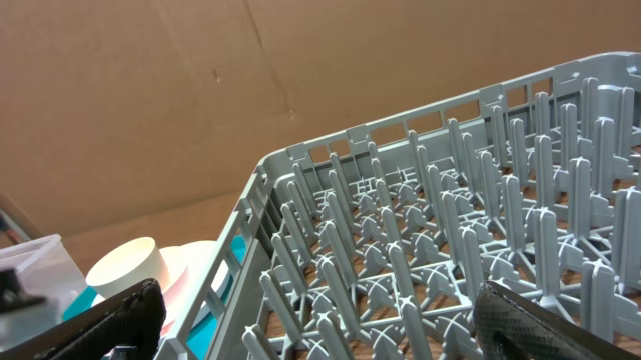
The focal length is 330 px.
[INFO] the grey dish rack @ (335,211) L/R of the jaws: Right
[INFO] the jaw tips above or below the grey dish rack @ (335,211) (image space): Below
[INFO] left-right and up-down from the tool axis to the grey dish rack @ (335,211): Right by 1.8cm, down by 11.5cm
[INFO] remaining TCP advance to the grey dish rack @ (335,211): 24.6cm
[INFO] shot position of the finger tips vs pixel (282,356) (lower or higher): Higher
